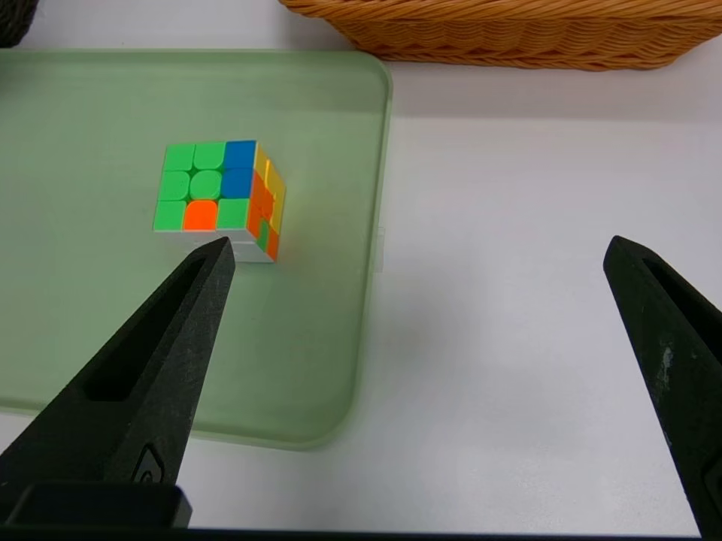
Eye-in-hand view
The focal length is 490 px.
the puzzle cube seen at (213, 195) or the tray seen at (3, 263) farther away = The tray.
camera range to point (428, 324) = 29 cm.
distance from point (439, 351) to the puzzle cube seen at (213, 195) = 16 cm.
real distance point (281, 296) to the tray seen at (3, 263) = 21 cm.
